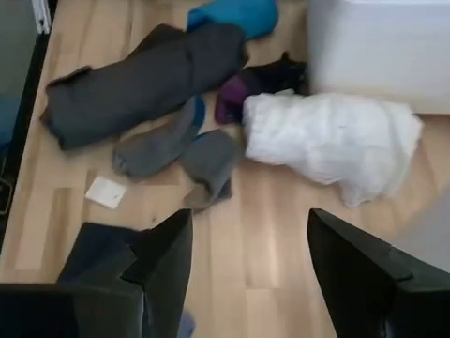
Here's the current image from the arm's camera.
Aligning the claw with the cloth located at 114,97 in the end effector's frame takes sixteen centimetres left and zero centimetres up.
The cloth located at 114,97 is at a depth of forty-one centimetres.
The image puts the white tag located at 106,192 at a depth of forty-three centimetres.
In camera coordinates, the white garment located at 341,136 has a depth of thirty-nine centimetres.
The gap between the jaw tips and the lighter grey sock located at 145,153 is about thirty-five centimetres.
